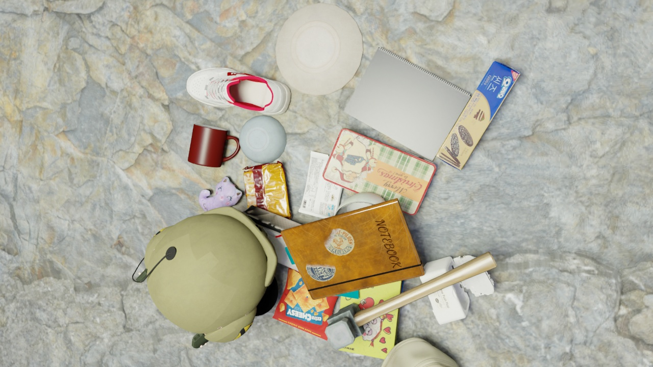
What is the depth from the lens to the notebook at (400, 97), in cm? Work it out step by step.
Edge pixels: (361, 77), (452, 128)
Real size across the view ≈ 20.8 cm
Size in pixels = √((452 − 361)² + (128 − 77)²) = 104 px
Focal length ≈ 470 px
Distance = focal length × real size ÷ size in pixels = 470 × 20.8 ÷ 104 = 94.0 cm
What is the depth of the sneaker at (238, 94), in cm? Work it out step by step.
Edge pixels: (186, 82), (290, 98)
Real size across the view ≈ 22.1 cm
Size in pixels = √((290 − 186)² + (98 − 82)²) = 105 px
Distance = focal length × real size ÷ size in pixels = 470 × 22.1 ÷ 105 = 98.9 cm
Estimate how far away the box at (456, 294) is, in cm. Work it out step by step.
Edge pixels: (430, 305), (493, 280)
Real size across the view ≈ 12.8 cm
Size in pixels = √((493 − 430)² + (305 − 280)²) = 68 px
Distance = focal length × real size ÷ size in pixels = 470 × 12.8 ÷ 68 = 88.5 cm
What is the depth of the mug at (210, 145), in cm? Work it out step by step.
Edge pixels: (190, 141), (240, 150)
Real size across the view ≈ 11.0 cm
Size in pixels = √((240 − 190)² + (150 − 141)²) = 51 px
Distance = focal length × real size ÷ size in pixels = 470 × 11.0 ÷ 51 = 101.4 cm
